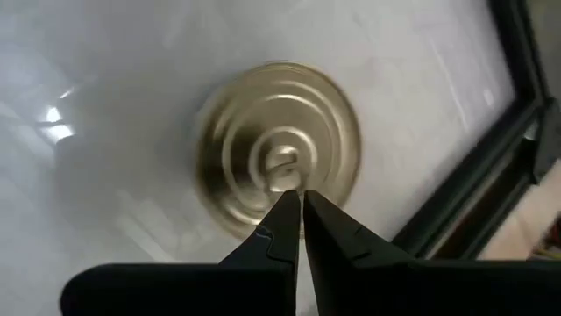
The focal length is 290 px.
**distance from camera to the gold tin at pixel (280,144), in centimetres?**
15.7cm from the camera.

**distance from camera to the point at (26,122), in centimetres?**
12.6cm from the camera.

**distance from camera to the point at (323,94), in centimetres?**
17.0cm from the camera.

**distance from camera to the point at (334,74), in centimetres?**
18.4cm from the camera.

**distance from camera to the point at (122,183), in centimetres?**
14.5cm from the camera.

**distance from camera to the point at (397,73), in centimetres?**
20.5cm from the camera.

